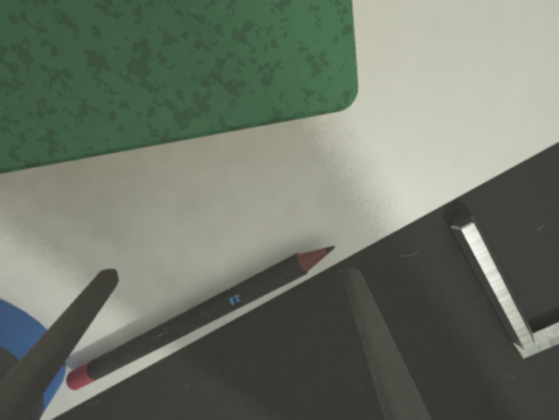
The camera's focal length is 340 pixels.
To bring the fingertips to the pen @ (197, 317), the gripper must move 14 mm left, 20 mm down and 3 mm forward.
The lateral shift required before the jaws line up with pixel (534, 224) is 102 mm right.
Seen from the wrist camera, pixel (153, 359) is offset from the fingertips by 36 mm left.
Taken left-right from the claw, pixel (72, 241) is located 55 mm left.
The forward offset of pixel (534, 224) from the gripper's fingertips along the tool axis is 12 mm.
